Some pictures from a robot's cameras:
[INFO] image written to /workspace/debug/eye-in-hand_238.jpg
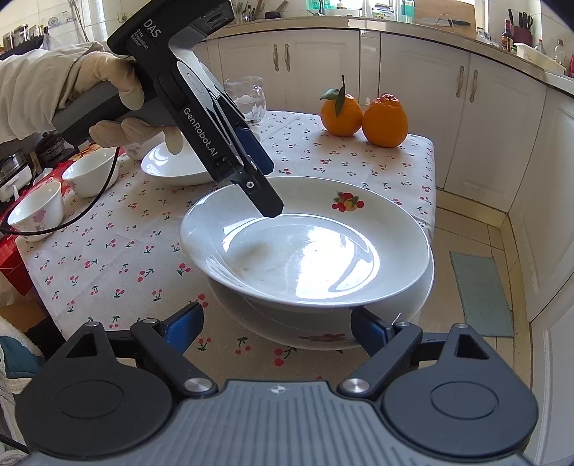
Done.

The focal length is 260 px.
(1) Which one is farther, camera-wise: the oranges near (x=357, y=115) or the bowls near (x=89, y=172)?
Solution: the oranges
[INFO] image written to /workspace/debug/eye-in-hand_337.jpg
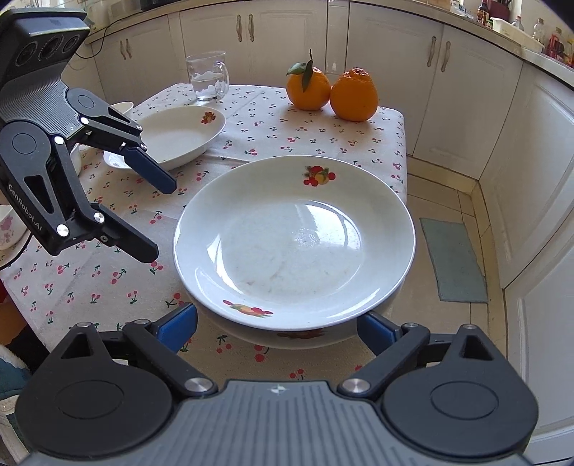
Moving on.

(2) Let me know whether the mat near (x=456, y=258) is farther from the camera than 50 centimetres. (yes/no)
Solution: yes
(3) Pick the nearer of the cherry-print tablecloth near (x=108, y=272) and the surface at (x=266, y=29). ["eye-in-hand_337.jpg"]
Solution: the cherry-print tablecloth near (x=108, y=272)
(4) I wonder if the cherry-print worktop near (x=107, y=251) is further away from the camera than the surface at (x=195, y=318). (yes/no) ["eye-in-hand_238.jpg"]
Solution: yes
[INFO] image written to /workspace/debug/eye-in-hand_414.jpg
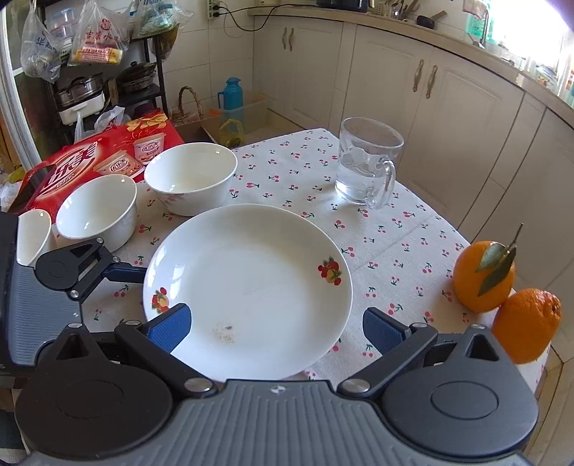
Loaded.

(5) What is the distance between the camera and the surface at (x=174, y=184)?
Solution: 33.0 centimetres
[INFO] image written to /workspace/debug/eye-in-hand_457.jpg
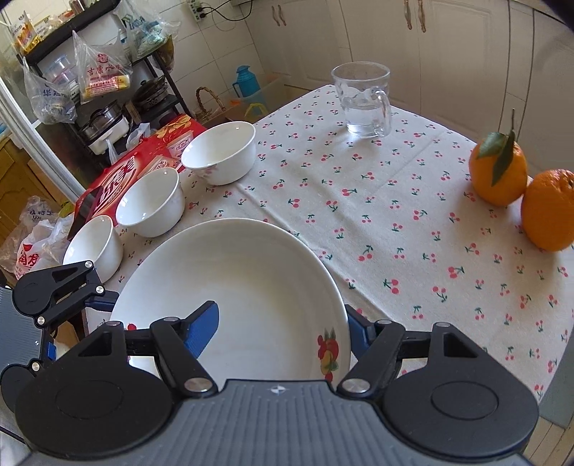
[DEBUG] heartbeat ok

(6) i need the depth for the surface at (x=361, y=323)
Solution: 10.5 centimetres
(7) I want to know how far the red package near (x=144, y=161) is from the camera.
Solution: 57.6 centimetres
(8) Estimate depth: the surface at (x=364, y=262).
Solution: 24.8 centimetres
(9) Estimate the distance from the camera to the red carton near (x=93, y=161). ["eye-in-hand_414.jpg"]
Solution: 44.6 centimetres
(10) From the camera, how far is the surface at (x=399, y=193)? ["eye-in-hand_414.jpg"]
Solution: 36.9 centimetres
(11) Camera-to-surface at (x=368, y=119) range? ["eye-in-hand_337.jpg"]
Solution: 40.9 centimetres
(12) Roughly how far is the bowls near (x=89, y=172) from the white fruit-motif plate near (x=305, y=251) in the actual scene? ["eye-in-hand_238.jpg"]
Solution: 34.2 centimetres
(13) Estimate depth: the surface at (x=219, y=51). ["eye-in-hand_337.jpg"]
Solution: 42.5 centimetres
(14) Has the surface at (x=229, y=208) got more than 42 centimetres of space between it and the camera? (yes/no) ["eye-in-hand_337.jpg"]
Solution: no
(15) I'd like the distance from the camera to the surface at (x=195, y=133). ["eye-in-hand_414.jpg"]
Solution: 96.8 centimetres
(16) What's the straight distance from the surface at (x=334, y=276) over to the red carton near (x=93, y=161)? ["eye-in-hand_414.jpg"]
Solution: 52.8 centimetres
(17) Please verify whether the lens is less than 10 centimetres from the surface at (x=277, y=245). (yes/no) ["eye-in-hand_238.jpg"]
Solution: no
